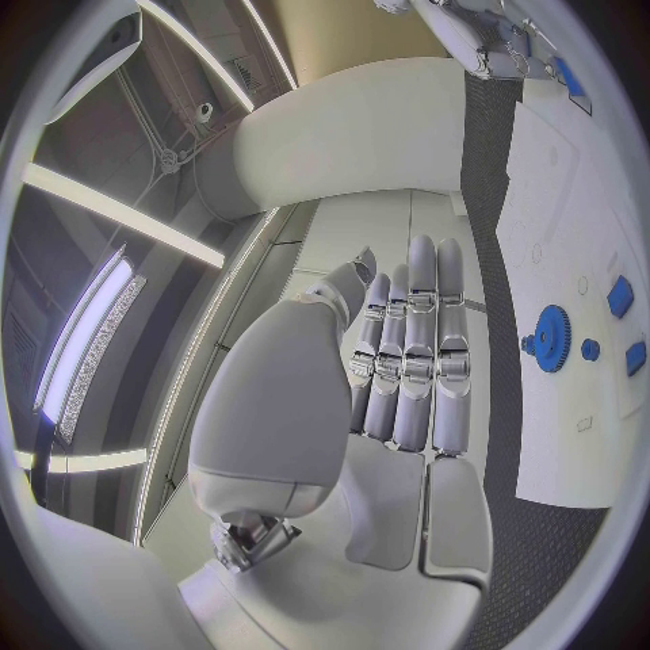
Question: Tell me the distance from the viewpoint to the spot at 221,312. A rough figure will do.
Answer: 53 in

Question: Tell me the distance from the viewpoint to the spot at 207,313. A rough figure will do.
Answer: 46 in

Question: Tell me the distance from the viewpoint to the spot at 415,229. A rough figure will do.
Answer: 45 in

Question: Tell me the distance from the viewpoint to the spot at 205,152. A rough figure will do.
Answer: 41 in

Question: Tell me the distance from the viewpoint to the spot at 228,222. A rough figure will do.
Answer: 63 in

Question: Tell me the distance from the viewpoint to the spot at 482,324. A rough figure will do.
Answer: 32 in

